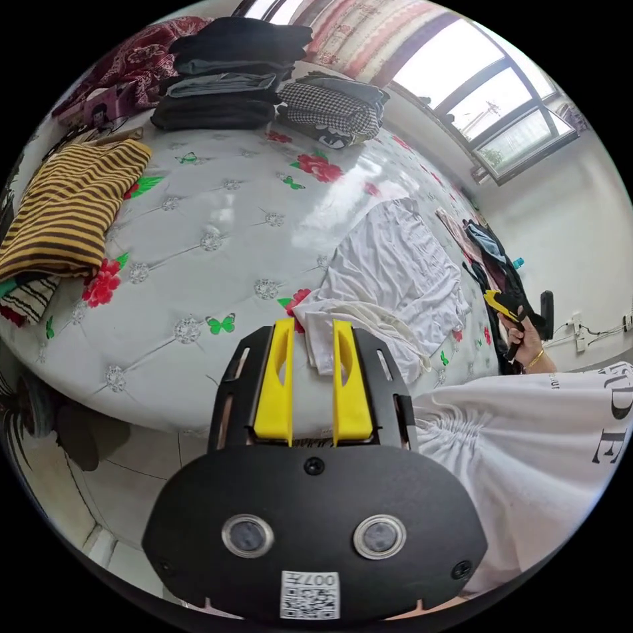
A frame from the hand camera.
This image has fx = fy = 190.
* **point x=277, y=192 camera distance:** 312 millimeters.
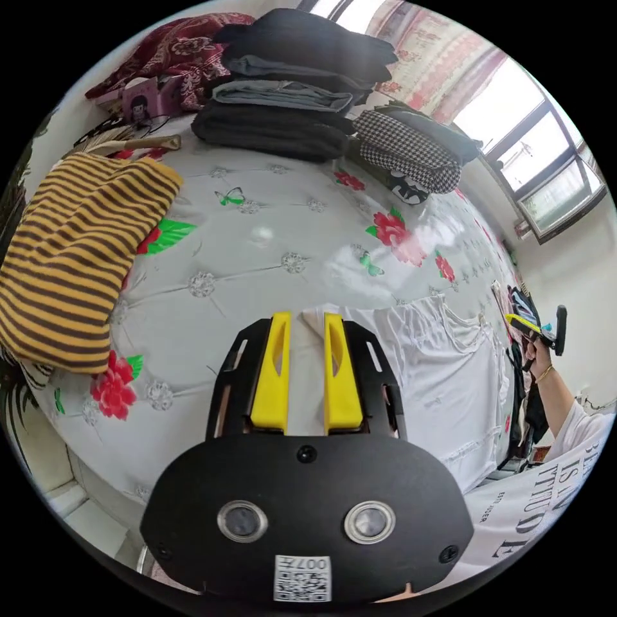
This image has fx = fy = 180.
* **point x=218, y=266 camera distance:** 195 millimeters.
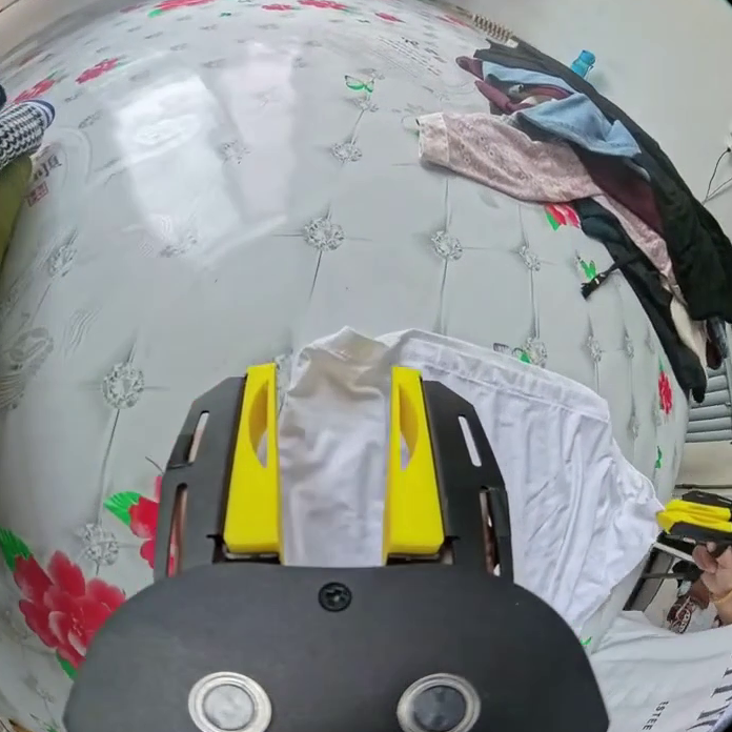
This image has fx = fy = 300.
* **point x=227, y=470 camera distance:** 73 millimeters.
